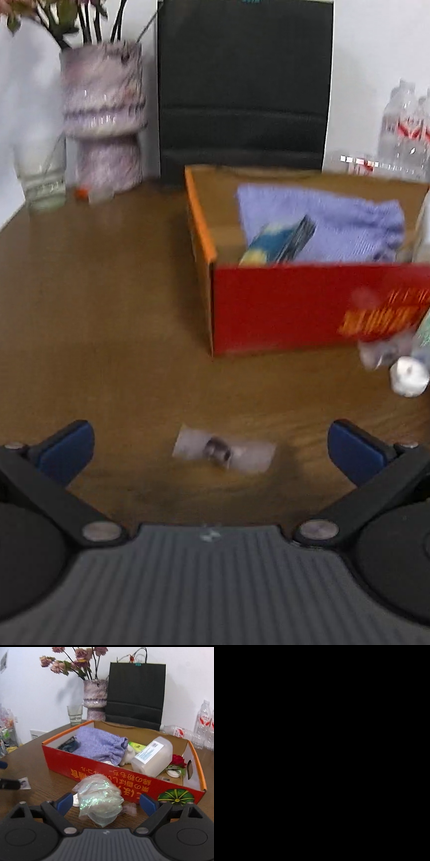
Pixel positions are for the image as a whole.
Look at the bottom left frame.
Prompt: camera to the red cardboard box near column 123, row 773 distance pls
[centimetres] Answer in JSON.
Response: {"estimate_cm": 18.0}

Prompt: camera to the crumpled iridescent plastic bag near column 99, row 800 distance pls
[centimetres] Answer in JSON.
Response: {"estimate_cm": 15.4}

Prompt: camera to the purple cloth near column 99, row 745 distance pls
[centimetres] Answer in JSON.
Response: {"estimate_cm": 28.2}

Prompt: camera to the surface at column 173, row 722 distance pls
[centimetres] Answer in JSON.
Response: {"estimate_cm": 54.2}

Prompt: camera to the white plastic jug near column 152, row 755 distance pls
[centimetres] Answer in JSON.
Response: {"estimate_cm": 21.1}

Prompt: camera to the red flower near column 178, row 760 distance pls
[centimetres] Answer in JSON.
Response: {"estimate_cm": 25.0}

